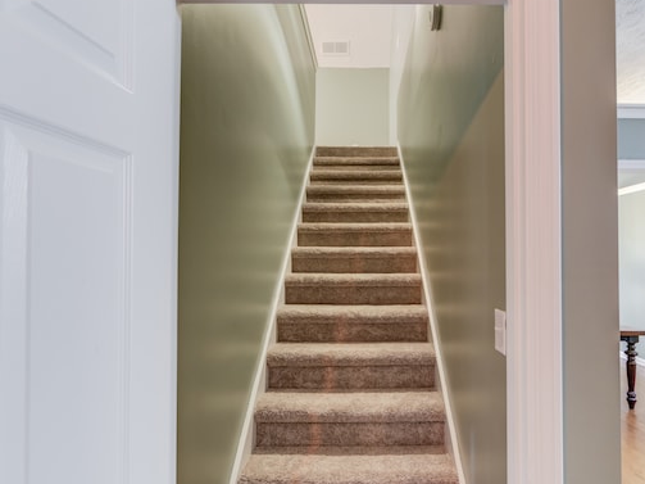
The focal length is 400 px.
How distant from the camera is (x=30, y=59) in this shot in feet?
1.61

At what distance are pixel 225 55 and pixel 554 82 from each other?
1141 millimetres

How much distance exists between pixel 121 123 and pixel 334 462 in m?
1.50

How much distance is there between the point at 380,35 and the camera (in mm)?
5194

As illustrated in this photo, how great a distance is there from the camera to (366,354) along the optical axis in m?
2.02

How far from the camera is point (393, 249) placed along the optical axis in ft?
9.05

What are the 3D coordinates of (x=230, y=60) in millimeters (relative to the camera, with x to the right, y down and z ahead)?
(-341, -677, 1558)

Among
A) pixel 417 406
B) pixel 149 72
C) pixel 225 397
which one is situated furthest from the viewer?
pixel 417 406

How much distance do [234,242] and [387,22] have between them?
4471 mm

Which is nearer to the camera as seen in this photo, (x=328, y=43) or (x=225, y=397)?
(x=225, y=397)

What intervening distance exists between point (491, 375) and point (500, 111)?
71cm

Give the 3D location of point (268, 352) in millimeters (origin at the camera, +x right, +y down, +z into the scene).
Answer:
(-269, 564, 2057)

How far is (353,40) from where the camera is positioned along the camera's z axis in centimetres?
529

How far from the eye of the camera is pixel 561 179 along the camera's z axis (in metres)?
0.75

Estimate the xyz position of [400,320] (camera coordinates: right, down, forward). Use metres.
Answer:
(0.45, 0.45, 2.25)

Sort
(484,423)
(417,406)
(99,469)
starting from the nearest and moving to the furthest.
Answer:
(99,469) → (484,423) → (417,406)

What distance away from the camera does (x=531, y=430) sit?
2.47ft

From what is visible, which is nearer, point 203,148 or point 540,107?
point 540,107

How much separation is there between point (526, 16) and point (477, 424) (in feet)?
3.73

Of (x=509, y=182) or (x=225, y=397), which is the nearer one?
(x=509, y=182)

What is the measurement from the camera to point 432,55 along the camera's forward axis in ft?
7.41

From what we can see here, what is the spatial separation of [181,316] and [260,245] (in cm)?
98

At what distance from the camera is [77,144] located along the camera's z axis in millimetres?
565
